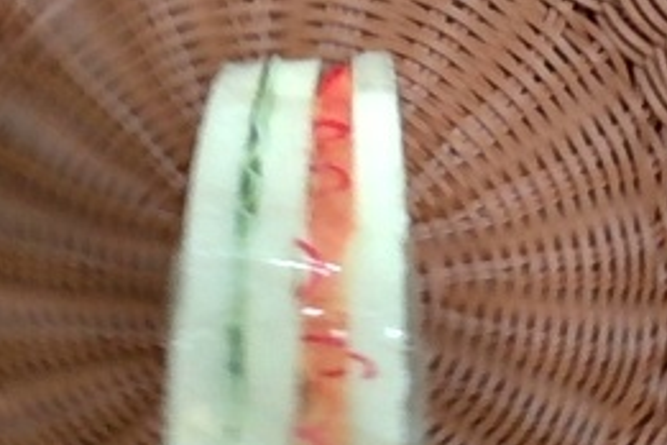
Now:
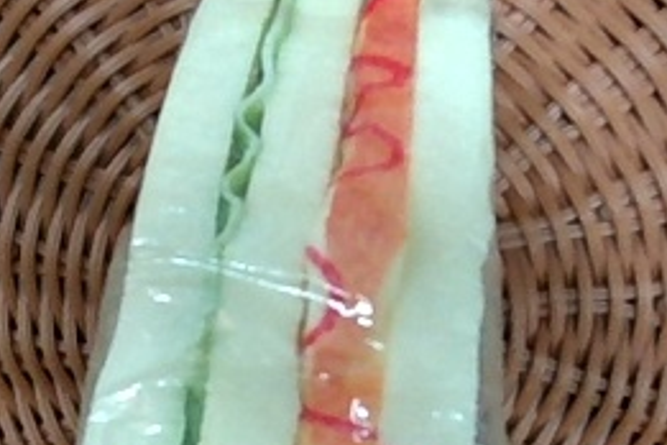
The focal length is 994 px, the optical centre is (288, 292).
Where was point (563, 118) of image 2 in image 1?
[451, 151]
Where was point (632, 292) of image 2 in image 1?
[508, 263]
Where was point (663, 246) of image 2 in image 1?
[524, 231]
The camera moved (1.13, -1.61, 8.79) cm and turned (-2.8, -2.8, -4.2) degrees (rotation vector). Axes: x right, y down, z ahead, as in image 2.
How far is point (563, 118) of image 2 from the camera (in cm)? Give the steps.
In image 1: (451, 151)
Lens distortion: small
Corrected for the turn = (451, 151) rotated by (2.8, 2.8, 4.2) degrees = (515, 114)
Disparity in x = 515 − 563 = -48 px
Pixels from centre = 515 − 288 = 227 px
Depth = (focal length × move right − pixels from centre × move ahead) ÷ disparity = (994 × 1.13 − 227 × 8.79) ÷ (-48) = (1123.22 − 1995.33) ÷ (-48) = -872.11 ÷ (-48) = 18.2 cm
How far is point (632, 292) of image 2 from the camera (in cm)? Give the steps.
In image 1: (508, 263)
Lens distortion: small
Corrected for the turn = (508, 263) rotated by (2.8, 2.8, 4.2) degrees = (563, 232)
Disparity in x = 563 − 632 = -69 px
Pixels from centre = 563 − 288 = 275 px
Depth = (focal length × move right − pixels from centre × move ahead) ÷ disparity = (994 × 1.13 − 275 × 8.79) ÷ (-69) = (1123.22 − 2417.25) ÷ (-69) = -1294.03 ÷ (-69) = 18.8 cm
